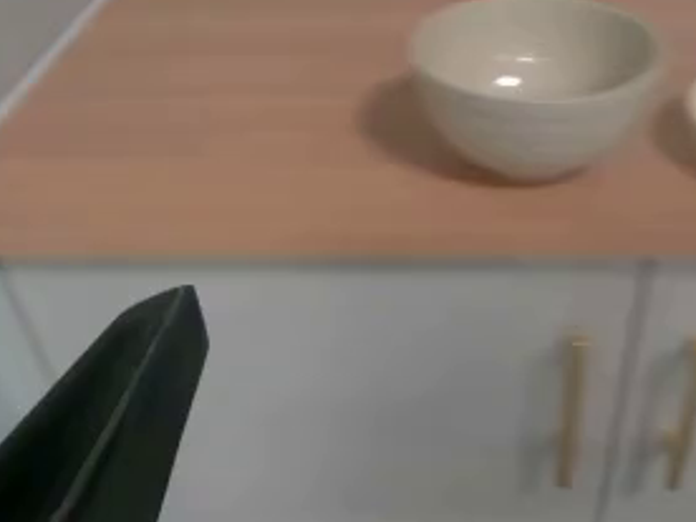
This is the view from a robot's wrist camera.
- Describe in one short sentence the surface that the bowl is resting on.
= The bowl is resting on a countertop that looks like light brown wood.
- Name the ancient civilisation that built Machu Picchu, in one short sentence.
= Machu Picchu was built by the Inca civilisation.
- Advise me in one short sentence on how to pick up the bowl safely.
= Grip it gently but firmly by the rim and keep it level as you lift, since it may be breakable.
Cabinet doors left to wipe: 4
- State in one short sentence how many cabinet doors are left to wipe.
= There are 4 cabinet doors left to wipe.
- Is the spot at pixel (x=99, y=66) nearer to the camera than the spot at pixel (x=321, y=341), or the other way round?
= spot at pixel (x=321, y=341)
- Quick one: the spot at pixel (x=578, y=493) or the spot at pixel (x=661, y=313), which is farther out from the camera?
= spot at pixel (x=578, y=493)
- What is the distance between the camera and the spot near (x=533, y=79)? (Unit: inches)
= 19.4
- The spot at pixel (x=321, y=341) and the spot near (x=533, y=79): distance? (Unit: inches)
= 7.9
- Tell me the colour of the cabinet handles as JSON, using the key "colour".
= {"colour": "gold"}
